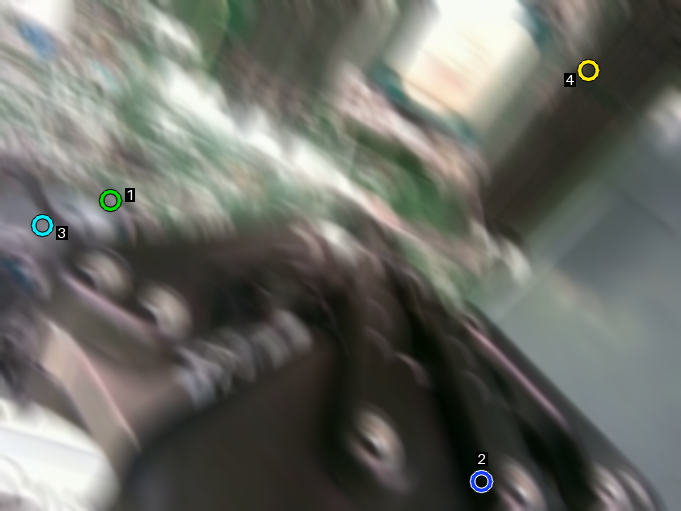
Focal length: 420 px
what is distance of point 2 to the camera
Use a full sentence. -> Relative to the camera, point 2 sits at a depth of 6.5 centimeters.
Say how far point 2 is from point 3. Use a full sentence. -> The distance separating point 2 and point 3 is roughly 23.2 centimeters.
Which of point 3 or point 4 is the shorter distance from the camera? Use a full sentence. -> Of the two, point 3 and point 4, the one nearest the camera is point 4.
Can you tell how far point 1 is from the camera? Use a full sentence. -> The z-distance from the camera to point 1 is 19.1 centimeters.
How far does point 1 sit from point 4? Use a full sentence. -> distance from point 4 to point 1 is roughly 21.4 centimeters
